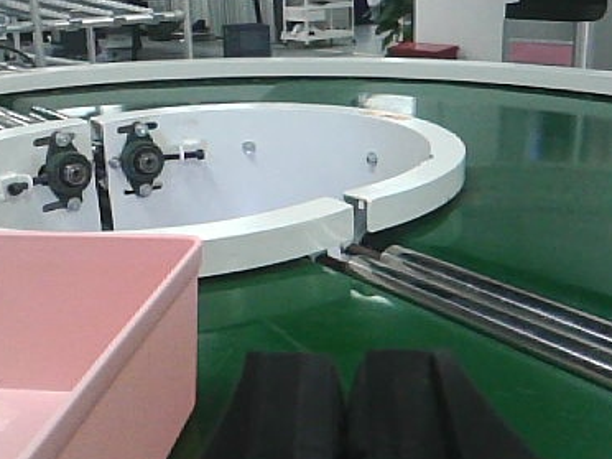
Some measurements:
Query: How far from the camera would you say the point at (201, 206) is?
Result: Looks like 116.7 centimetres.
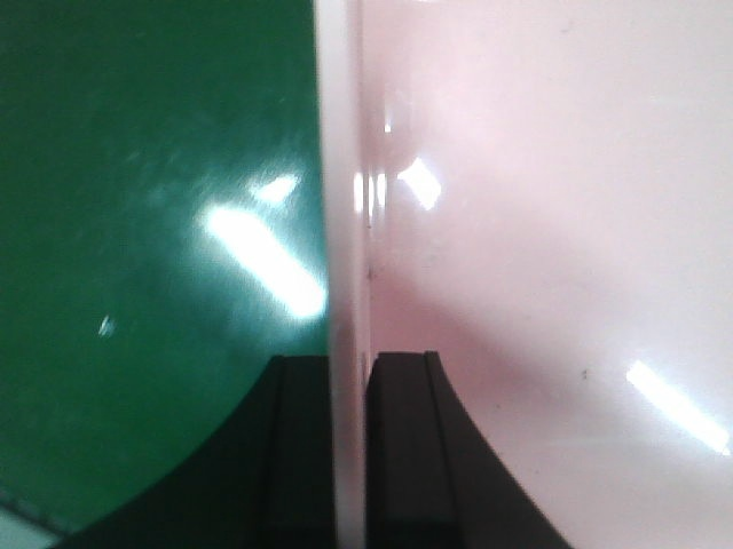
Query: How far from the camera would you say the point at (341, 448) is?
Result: Looks like 8.5 centimetres.
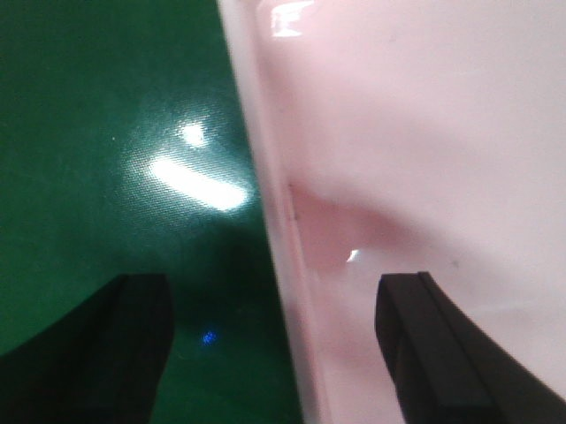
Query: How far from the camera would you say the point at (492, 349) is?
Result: Looks like 8.3 centimetres.
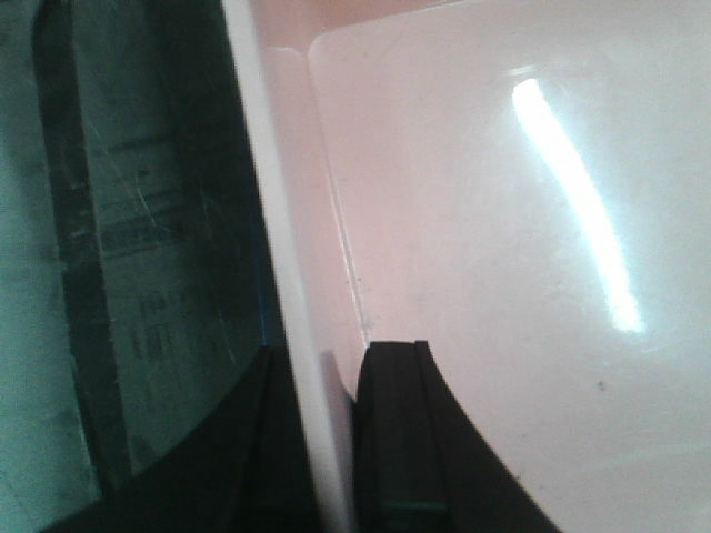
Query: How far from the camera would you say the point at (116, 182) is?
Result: Looks like 20.9 centimetres.
